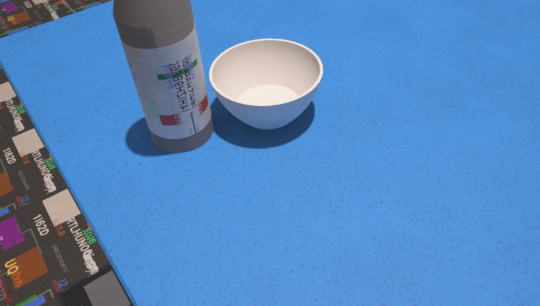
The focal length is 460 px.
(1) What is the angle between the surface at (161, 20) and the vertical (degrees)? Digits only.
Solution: 20
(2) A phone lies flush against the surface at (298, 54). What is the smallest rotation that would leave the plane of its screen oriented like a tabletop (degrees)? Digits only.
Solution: 76
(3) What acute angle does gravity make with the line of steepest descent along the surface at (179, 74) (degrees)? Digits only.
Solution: 0
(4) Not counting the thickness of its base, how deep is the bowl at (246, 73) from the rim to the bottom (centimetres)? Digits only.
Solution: 3.4
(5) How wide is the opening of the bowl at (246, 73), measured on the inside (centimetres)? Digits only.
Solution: 8.3
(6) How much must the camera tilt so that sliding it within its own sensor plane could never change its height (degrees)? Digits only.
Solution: 45
